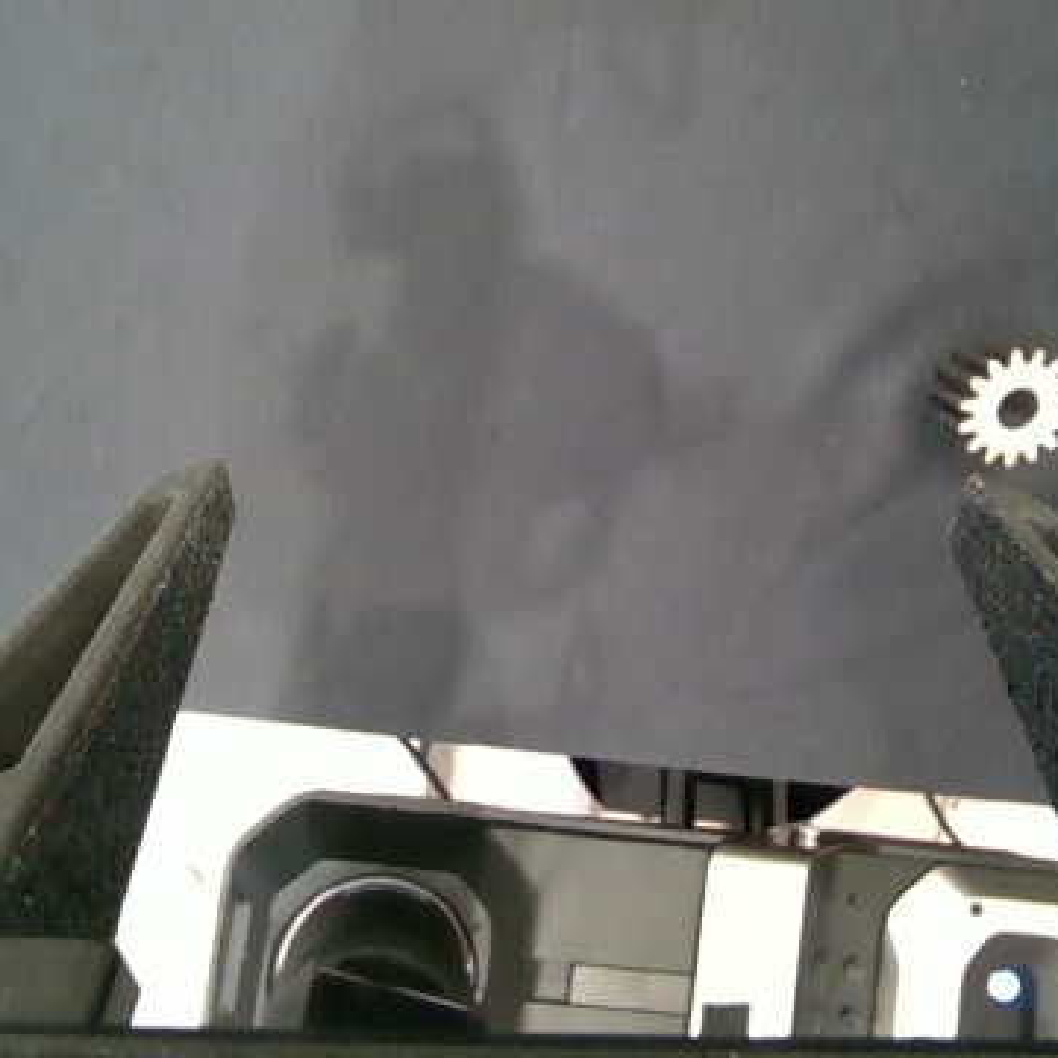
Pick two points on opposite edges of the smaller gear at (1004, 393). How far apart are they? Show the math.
Real size ≈ 4.0 cm
Opposite edges: (1002, 354), (1008, 466)
Size in the image = √((1008 − 1002)² + (466 − 354)²) = 112 px
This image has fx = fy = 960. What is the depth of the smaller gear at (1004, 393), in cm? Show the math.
Distance = focal length × real size / size in the image = 960 × 4.0 / 112 = 34.3 cm
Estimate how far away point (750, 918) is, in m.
0.477
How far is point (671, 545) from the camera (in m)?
0.372
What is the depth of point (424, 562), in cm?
37.0
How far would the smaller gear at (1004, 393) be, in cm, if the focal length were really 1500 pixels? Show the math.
Distance = focal length × real size / size in the image = 1500 × 4.0 / 112 = 53.6 cm
